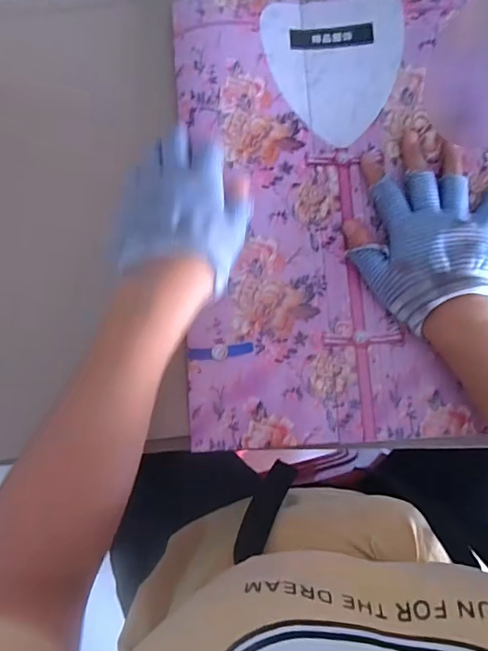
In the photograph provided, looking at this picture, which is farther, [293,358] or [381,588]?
[293,358]

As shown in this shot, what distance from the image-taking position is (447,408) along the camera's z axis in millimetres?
375

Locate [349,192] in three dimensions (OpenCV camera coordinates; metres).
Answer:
(0.091, -0.114, 0.395)

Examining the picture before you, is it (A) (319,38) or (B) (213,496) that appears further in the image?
(B) (213,496)

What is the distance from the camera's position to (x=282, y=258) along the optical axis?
0.384 m

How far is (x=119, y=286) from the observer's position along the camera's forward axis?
29.9 centimetres

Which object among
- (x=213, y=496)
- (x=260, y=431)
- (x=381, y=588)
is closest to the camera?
(x=381, y=588)

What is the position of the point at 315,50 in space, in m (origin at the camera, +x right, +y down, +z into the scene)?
(0.064, -0.245, 0.402)

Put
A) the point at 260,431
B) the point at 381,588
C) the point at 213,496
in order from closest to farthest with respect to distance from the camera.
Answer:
the point at 381,588
the point at 260,431
the point at 213,496

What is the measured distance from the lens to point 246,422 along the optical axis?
0.374 meters

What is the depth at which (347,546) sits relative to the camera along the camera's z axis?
1.183 ft

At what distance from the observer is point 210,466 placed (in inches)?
22.90

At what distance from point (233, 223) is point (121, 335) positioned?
10.9 centimetres

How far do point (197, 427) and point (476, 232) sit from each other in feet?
0.869

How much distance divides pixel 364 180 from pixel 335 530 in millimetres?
287

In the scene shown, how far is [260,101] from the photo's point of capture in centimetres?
39.6

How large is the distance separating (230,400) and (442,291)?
0.594 ft

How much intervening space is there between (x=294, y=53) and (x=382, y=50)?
0.257 feet

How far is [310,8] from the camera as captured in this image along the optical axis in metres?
0.407

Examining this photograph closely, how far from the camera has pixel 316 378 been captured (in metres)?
0.377

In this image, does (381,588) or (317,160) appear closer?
(381,588)

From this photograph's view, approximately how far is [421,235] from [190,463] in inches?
15.07

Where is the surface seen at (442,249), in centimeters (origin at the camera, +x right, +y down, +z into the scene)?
(15.0, -5.8, 35.0)
